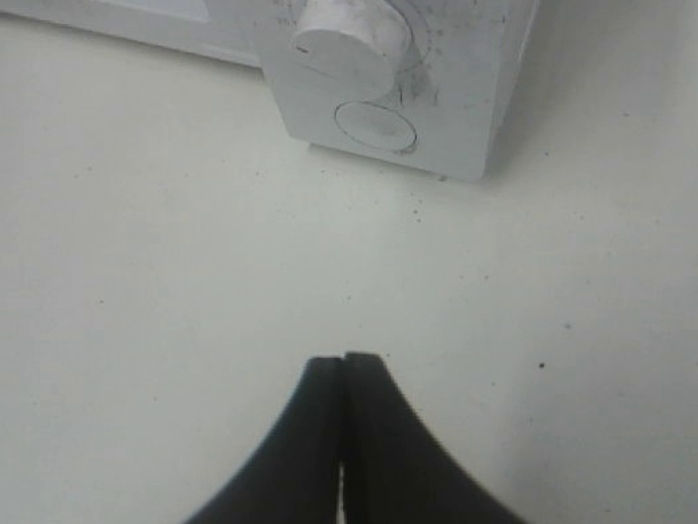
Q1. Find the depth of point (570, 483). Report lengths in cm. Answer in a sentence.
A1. The estimated depth of point (570, 483) from the camera is 26.9 centimetres.

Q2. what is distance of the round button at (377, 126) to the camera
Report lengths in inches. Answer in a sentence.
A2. The round button at (377, 126) lies at roughly 10.9 inches from the camera.

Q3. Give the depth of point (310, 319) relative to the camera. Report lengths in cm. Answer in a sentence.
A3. Relative to the camera, point (310, 319) sits at a depth of 30.1 centimetres.

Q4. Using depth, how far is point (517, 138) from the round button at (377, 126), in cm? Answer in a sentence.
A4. In the real scene, point (517, 138) and the round button at (377, 126) are separated by 8.2 centimetres, point to point.

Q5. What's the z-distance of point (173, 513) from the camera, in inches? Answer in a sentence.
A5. Along the camera's viewing axis, point (173, 513) is 11.0 inches out.

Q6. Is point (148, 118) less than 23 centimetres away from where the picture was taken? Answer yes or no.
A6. No

